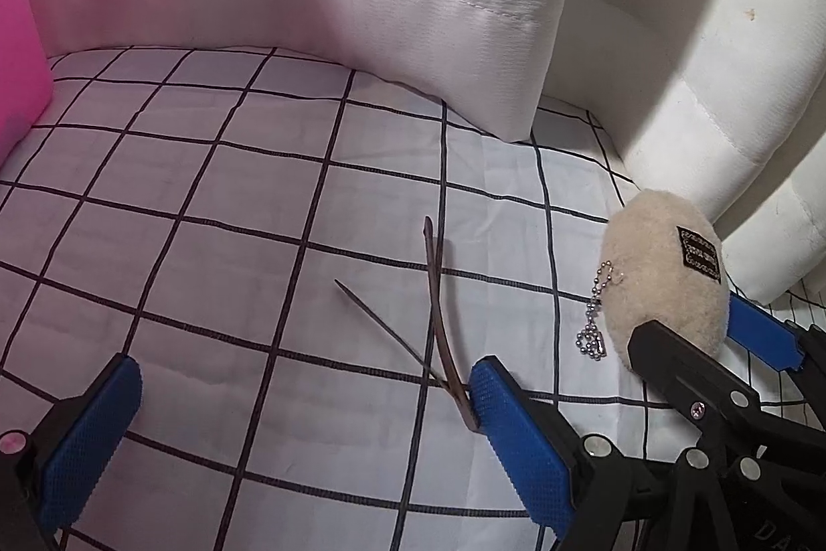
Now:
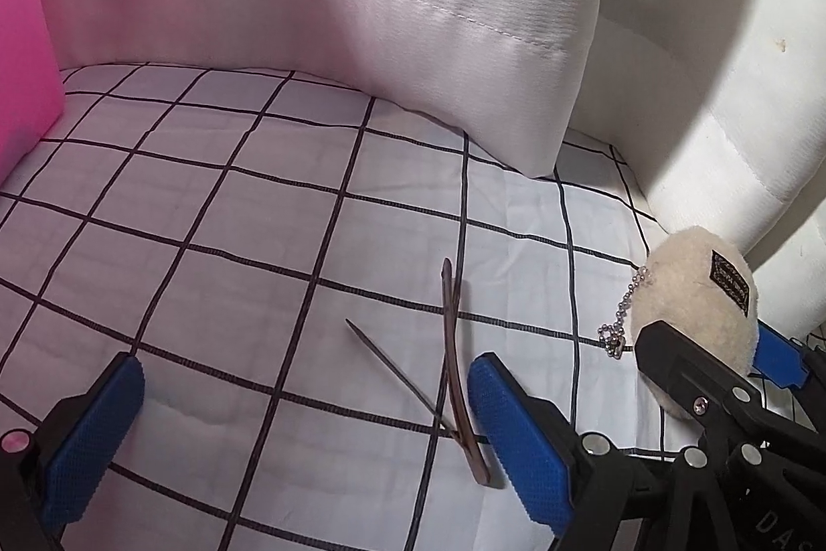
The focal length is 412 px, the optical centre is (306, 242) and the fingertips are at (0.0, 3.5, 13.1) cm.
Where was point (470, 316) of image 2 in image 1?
[453, 271]
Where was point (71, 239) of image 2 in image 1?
[70, 219]
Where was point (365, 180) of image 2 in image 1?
[348, 149]
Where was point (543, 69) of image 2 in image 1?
[514, 40]
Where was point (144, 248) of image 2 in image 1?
[140, 223]
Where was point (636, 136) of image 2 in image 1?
[610, 101]
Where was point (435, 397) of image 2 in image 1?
[423, 349]
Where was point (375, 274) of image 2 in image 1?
[361, 236]
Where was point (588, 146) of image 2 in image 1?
[564, 112]
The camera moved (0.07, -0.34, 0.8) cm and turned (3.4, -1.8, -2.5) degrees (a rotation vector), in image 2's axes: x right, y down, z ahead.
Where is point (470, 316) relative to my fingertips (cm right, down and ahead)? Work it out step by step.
In image 1: (453, 271)
Lens distortion: too large to triangulate
Depth ≈ 12.5 cm
Right of the camera ≈ 5.3 cm
Down from the camera ≈ 2.4 cm
Offset = (right, down, depth) − fingertips = (5.3, 2.4, 12.5) − (0.0, 3.5, 13.1) = (5.3, -1.1, -0.6) cm
Between the fingers? no
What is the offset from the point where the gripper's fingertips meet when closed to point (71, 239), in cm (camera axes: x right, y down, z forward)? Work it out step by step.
In image 1: (70, 219)
Lens distortion: too large to triangulate
Depth ≈ 14.2 cm
Right of the camera ≈ -9.2 cm
Down from the camera ≈ -0.1 cm
Offset = (right, down, depth) − fingertips = (-9.2, -0.1, 14.2) − (0.0, 3.5, 13.1) = (-9.2, -3.6, 1.1) cm
Between the fingers? no
